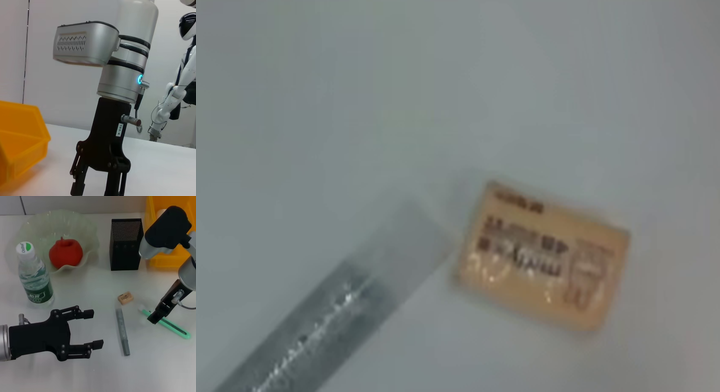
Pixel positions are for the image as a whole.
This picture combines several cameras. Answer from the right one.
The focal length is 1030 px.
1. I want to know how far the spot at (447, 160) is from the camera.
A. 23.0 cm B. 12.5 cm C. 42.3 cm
A. 23.0 cm
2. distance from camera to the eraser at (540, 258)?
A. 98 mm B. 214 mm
B. 214 mm
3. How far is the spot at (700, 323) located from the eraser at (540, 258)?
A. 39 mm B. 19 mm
A. 39 mm
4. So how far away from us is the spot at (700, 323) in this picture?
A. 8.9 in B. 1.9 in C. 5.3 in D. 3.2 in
A. 8.9 in
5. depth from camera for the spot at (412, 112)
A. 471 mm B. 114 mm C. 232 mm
C. 232 mm
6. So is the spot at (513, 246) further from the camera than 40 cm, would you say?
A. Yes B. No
B. No
